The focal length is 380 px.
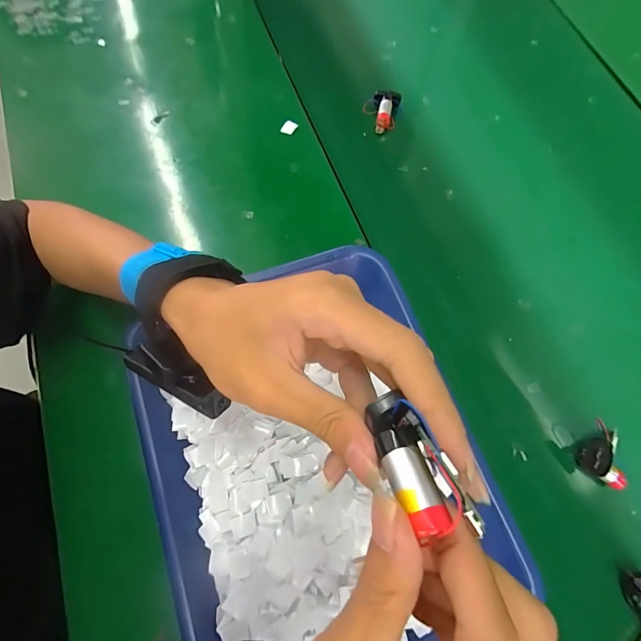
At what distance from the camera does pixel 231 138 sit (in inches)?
18.15

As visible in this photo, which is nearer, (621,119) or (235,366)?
(235,366)

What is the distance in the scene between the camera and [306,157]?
0.441 meters

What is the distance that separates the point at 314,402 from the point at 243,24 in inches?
23.18

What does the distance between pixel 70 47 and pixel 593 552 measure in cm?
81.7

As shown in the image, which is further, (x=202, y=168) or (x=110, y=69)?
(x=110, y=69)

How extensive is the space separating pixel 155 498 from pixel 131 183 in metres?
0.331

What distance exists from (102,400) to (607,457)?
0.445 meters

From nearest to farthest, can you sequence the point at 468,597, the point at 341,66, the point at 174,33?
the point at 468,597 → the point at 174,33 → the point at 341,66

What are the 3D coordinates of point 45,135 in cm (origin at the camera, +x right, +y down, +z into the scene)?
(-32.0, -21.5, 44.3)

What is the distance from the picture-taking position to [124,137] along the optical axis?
44.7 centimetres

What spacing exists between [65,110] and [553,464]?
672 millimetres

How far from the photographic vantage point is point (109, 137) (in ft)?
1.466

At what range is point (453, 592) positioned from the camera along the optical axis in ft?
0.380

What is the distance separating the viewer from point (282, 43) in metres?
0.721

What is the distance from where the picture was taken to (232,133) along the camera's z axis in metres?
0.463

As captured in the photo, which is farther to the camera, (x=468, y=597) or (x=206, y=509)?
(x=206, y=509)

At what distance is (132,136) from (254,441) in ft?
1.248

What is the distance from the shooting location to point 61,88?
46.9 centimetres

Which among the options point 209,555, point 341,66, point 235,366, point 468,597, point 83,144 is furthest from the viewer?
point 341,66

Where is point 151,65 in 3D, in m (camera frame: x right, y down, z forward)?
(-0.222, -0.334, 0.500)

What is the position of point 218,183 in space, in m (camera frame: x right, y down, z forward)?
(-0.117, -0.159, 0.442)

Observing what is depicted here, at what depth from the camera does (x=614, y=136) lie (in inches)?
18.12
